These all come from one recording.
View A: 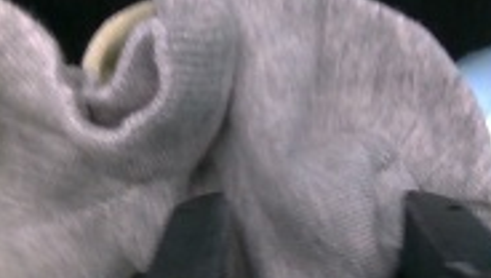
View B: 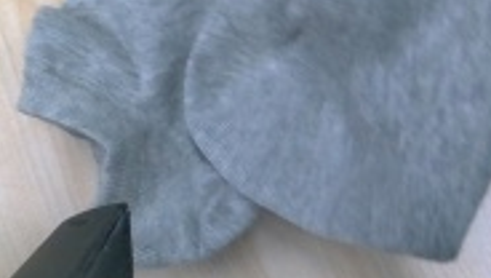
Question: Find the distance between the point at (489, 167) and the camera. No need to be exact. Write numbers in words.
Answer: Thirteen centimetres

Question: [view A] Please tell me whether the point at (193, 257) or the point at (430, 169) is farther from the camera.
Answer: The point at (430, 169)

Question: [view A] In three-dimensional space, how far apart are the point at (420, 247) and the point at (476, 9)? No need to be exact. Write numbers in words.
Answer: Six centimetres

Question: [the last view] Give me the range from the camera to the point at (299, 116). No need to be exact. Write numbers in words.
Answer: Sixteen centimetres

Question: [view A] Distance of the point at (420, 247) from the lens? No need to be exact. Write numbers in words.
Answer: Eight centimetres

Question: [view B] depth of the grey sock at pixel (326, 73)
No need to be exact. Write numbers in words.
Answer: Sixteen centimetres

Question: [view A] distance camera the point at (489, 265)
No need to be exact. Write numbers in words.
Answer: Seven centimetres

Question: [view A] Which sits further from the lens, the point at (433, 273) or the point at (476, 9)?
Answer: The point at (476, 9)

